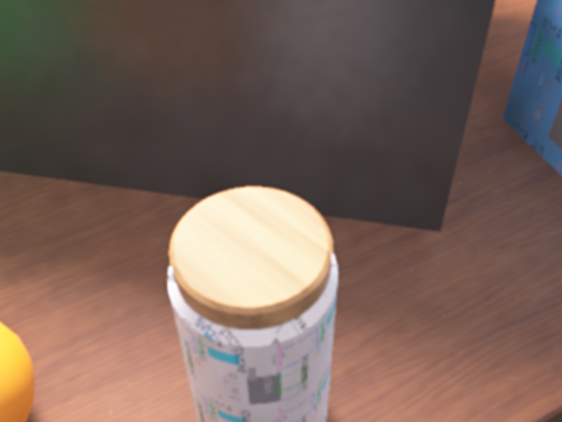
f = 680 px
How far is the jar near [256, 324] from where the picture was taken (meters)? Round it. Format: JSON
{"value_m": 0.26}

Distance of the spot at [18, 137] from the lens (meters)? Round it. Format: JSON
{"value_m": 0.49}

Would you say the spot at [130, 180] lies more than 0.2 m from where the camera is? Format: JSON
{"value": true}

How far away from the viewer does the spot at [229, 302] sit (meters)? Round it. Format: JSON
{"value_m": 0.26}

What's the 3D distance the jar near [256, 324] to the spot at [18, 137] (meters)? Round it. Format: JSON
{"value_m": 0.31}

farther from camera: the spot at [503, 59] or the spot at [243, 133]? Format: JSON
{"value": "spot at [503, 59]"}

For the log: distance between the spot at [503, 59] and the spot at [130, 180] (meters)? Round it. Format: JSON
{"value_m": 0.35}

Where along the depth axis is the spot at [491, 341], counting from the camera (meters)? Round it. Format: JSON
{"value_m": 0.42}

